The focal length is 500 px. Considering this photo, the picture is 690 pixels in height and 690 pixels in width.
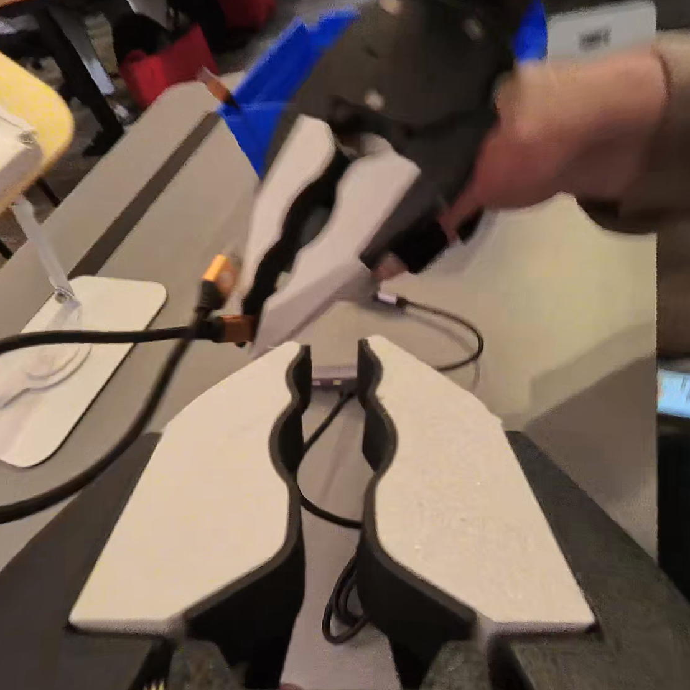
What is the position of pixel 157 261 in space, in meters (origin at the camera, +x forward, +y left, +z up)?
(0.582, 0.217, 0.091)

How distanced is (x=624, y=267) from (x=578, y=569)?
1.267 feet

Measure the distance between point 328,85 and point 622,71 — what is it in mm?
133

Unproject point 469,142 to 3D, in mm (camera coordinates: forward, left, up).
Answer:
(190, -45, 72)

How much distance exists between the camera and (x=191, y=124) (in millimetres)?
809

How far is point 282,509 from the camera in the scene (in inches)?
2.98

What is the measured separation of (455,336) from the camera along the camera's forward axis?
396 mm

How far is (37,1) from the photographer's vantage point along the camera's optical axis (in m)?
2.144

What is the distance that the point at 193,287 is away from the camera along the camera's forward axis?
53.1 centimetres

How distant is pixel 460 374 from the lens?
0.371 meters

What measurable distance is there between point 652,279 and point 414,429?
36.5 cm

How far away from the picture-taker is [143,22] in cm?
266.9

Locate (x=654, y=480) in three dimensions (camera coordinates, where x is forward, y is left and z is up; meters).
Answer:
(0.287, -0.178, -0.080)

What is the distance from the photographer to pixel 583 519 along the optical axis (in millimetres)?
75

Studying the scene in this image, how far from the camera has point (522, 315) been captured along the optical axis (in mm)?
392
